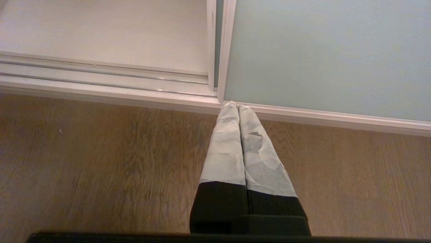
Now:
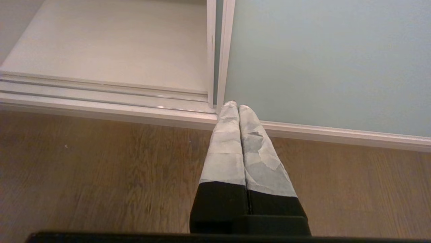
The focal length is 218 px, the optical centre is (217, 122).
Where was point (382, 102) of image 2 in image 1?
[399, 87]
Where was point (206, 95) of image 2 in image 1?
[206, 76]
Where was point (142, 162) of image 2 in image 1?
[141, 147]
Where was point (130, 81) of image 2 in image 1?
[125, 61]
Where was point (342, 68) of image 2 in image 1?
[359, 50]
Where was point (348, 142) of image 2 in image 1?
[355, 128]
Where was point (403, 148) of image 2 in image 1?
[413, 134]
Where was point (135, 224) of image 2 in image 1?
[134, 210]
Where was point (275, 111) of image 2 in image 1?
[280, 95]
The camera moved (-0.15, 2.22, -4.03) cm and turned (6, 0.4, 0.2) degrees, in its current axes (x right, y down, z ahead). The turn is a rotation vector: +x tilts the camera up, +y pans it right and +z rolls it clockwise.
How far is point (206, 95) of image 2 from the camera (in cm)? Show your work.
In image 1: (206, 76)
Lens distortion: small
Without the rotation = (206, 76) rotated by (-6, -0.4, -0.2) degrees = (205, 99)
Parallax in y = 99 − 95 = 4 px, too small to triangulate
Estimated depth ≈ 76.2 cm
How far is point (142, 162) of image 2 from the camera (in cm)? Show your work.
In image 1: (141, 147)
Lens distortion: small
Without the rotation = (141, 147) rotated by (-6, -0.4, -0.2) degrees = (138, 171)
Parallax in y = 171 − 162 = 9 px, too small to triangulate
Estimated depth ≈ 72.7 cm
